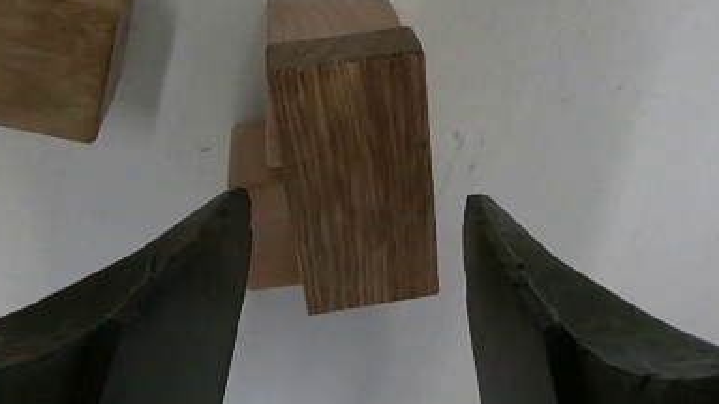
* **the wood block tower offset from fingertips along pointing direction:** 0.005 m
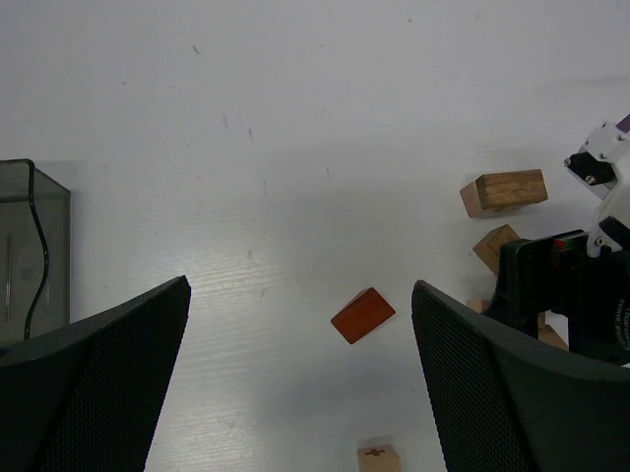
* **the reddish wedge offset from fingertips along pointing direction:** 0.083 m
